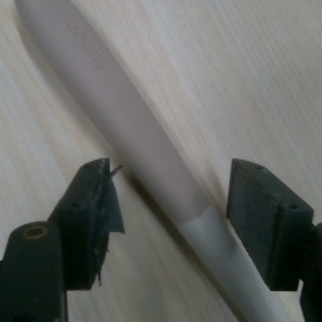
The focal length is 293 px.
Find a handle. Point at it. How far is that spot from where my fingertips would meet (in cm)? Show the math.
Where the fingertips would meet: at (165, 178), depth ≈ 11.2 cm
Handle: at (128, 121), depth ≈ 11.0 cm
Forward = object depth - fingertip depth = 11.0 - 11.2 = -0.2 cm
Right of the fingertips ≈ -1.4 cm
Down from the fingertips ≈ -2.1 cm
Total distance = √(forward² + right² + down²) = √((-0.2)² + (-1.4)² + (-2.1)²) = 2.5 cm
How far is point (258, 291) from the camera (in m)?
0.09
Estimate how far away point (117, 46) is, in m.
0.12
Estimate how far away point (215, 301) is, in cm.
10.9
